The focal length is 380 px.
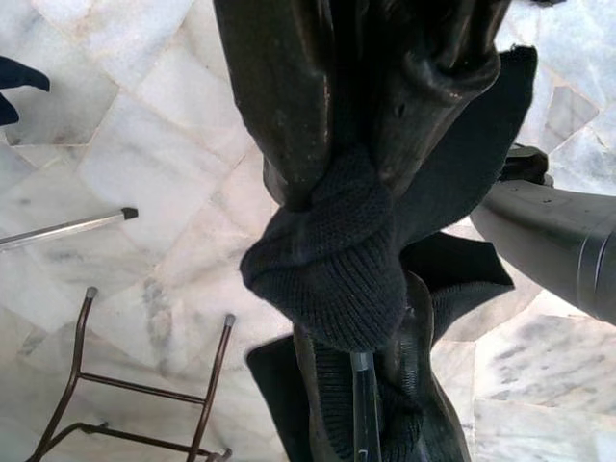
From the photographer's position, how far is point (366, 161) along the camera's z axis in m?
0.066

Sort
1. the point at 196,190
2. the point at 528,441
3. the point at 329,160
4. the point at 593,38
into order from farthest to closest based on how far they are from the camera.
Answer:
the point at 528,441, the point at 196,190, the point at 593,38, the point at 329,160

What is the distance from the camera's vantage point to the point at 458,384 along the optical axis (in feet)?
3.448

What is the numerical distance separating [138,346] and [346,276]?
120.7 cm

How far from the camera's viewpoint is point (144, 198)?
89.7 cm

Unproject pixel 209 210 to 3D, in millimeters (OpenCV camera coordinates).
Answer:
(-233, -64, 897)

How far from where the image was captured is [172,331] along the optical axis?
107.0 centimetres

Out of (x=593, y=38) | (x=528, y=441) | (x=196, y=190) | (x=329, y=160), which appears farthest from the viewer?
(x=528, y=441)

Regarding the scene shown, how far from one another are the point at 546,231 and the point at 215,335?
3.119 feet

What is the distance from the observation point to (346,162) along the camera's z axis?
0.067 meters

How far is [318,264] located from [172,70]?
82.2 cm

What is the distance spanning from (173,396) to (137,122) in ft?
2.285

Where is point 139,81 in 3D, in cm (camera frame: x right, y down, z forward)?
(-34.7, -32.0, 78.0)

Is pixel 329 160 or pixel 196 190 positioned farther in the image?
pixel 196 190

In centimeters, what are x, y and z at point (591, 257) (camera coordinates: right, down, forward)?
(17.6, 1.2, 23.8)

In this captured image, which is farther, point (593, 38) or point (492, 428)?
point (492, 428)

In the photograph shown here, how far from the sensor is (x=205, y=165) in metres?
0.848

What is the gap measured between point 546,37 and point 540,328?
64.8 cm

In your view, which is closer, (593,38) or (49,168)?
(593,38)

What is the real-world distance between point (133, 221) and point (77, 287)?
284 millimetres

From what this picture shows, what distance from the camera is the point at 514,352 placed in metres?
0.973

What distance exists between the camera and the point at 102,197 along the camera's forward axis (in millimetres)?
906

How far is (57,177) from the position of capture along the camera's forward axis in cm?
89.5
